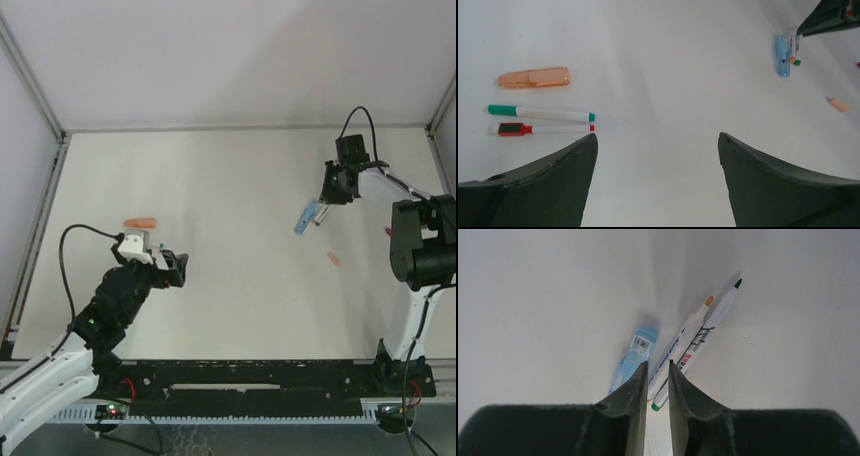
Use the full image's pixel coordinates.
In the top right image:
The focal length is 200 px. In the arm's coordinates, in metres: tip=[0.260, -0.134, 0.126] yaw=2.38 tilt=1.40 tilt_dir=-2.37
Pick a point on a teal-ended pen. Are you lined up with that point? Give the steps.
Teal-ended pen: at (541, 113)
Where the gripper would land, going straight down: (638, 175)
Offset right in the image ~ -0.126 m
Offset up in the image ~ 0.068 m
Image right, in the arm's axes = (cos(yaw), sin(yaw)) = (cos(2.38), sin(2.38)) = (-0.724, 0.690)
Image up, in the arm's axes = (-sin(yaw), cos(yaw)) = (-0.690, -0.724)
Move = offset right * image right + offset up * image up = -0.126 * (-0.724, 0.690) + 0.068 * (-0.690, -0.724) = (0.044, -0.136) m
Goal = tip + move = (0.260, -0.134) + (0.044, -0.136) = (0.304, -0.270) m
Distance to move = sqrt(0.044**2 + (-0.136)**2) = 0.143 m
Lined up (within 0.02 m)? 0.143 >= 0.02, so no
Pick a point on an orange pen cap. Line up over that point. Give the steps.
Orange pen cap: at (534, 77)
Where the gripper would land, going straight down: (638, 175)
Offset right in the image ~ -0.145 m
Offset up in the image ~ 0.116 m
Image right, in the arm's axes = (cos(yaw), sin(yaw)) = (cos(2.38), sin(2.38)) = (-0.724, 0.690)
Image up, in the arm's axes = (-sin(yaw), cos(yaw)) = (-0.690, -0.724)
Move = offset right * image right + offset up * image up = -0.145 * (-0.724, 0.690) + 0.116 * (-0.690, -0.724) = (0.025, -0.184) m
Goal = tip + move = (0.260, -0.134) + (0.025, -0.184) = (0.285, -0.318) m
Distance to move = sqrt(0.025**2 + (-0.184)**2) = 0.186 m
Lined up already (within 0.02 m)? 0.186 >= 0.02, so no
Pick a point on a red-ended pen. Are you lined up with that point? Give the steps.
Red-ended pen: at (543, 128)
Where the gripper would land, going straight down: (638, 175)
Offset right in the image ~ -0.119 m
Offset up in the image ~ 0.048 m
Image right, in the arm's axes = (cos(yaw), sin(yaw)) = (cos(2.38), sin(2.38)) = (-0.724, 0.690)
Image up, in the arm's axes = (-sin(yaw), cos(yaw)) = (-0.690, -0.724)
Move = offset right * image right + offset up * image up = -0.119 * (-0.724, 0.690) + 0.048 * (-0.690, -0.724) = (0.053, -0.117) m
Goal = tip + move = (0.260, -0.134) + (0.053, -0.117) = (0.313, -0.251) m
Distance to move = sqrt(0.053**2 + (-0.117)**2) = 0.128 m
Lined up (within 0.02 m)? 0.128 >= 0.02, so no
